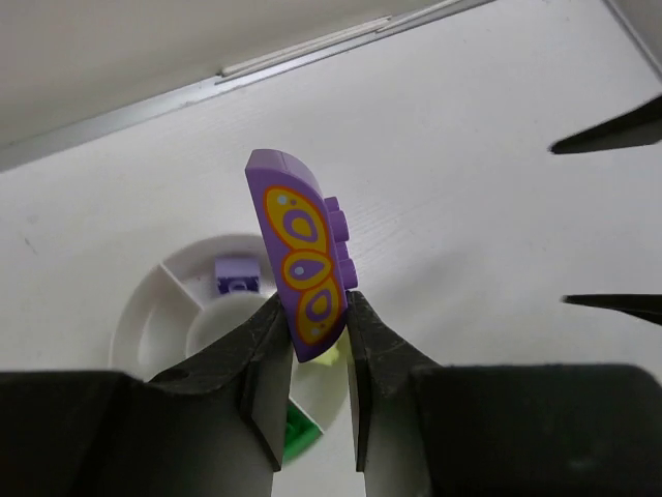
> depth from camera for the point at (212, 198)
14 in
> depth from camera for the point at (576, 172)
19 in
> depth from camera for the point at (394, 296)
15 in
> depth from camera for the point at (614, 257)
19 in
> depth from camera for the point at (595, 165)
20 in
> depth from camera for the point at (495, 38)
20 in
